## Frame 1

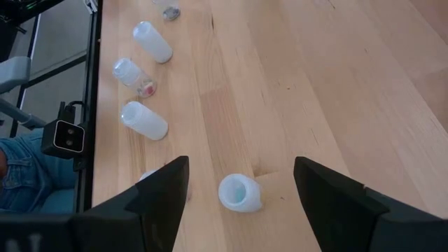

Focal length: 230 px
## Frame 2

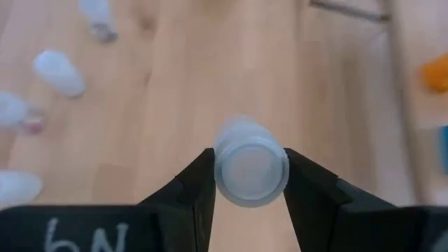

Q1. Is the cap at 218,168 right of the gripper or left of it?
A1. left

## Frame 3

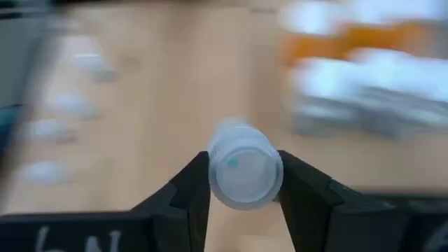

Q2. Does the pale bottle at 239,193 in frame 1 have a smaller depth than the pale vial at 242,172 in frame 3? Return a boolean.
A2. false

